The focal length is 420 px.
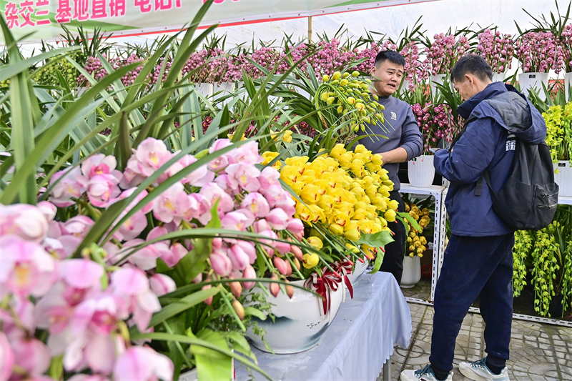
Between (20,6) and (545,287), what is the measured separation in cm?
449

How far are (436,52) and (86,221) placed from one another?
99.3 inches

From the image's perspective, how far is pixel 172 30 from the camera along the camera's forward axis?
10.8ft

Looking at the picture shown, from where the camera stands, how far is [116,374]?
0.89 ft

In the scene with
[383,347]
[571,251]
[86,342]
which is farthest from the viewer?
[571,251]

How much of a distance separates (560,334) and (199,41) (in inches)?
102

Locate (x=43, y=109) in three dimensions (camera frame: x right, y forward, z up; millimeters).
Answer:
(-564, 985, 188)

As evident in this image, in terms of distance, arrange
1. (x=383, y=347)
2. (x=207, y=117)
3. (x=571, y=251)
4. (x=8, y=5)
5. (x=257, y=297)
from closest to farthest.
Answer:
(x=257, y=297)
(x=383, y=347)
(x=207, y=117)
(x=571, y=251)
(x=8, y=5)

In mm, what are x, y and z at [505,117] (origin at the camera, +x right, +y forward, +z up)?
(793, 1523, 263)

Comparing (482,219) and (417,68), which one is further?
(417,68)

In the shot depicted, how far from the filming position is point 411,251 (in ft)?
9.45

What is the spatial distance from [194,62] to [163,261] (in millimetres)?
2311

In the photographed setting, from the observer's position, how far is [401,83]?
2.72 meters

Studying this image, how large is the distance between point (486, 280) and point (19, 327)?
1.71 metres

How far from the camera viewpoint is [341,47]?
2570mm

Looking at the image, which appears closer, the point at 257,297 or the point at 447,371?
the point at 257,297

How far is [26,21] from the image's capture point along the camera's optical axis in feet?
12.0

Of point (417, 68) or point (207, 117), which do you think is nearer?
point (207, 117)

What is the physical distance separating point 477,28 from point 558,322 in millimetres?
2096

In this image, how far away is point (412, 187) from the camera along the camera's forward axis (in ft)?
8.48

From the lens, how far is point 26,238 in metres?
0.30

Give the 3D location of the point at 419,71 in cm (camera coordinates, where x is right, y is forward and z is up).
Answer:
(84, 264, 75)

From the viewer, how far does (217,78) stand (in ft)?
9.11
